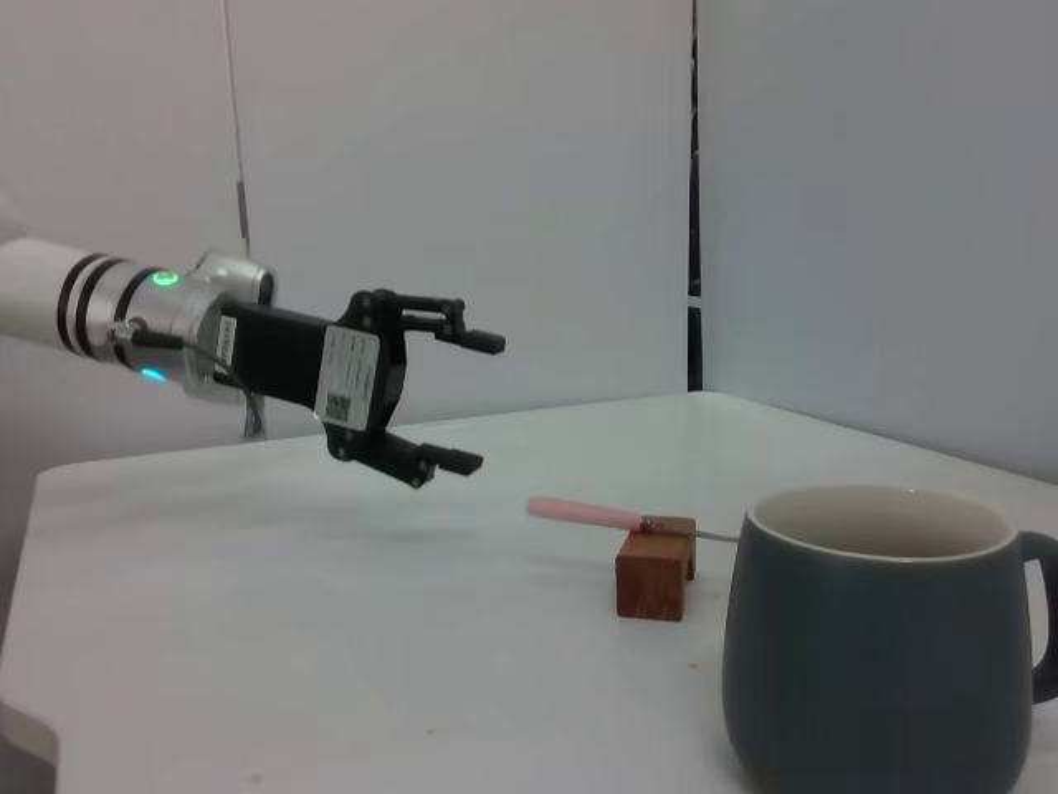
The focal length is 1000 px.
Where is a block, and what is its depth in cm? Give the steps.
Location: (655, 563)
Edge pixels: (650, 617), (657, 535)
Size in pixels = sqrt((657 - 650)^2 + (617 - 535)^2) = 82 px
Physical size: about 3.8 cm
Depth = focal length * physical size / size in pixels = 1000 * 3.8 / 82 = 46.3 cm
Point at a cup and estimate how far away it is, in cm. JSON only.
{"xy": [880, 677], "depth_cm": 27.8}
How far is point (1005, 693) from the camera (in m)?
0.285
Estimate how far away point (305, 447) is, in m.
0.795
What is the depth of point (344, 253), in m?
0.833
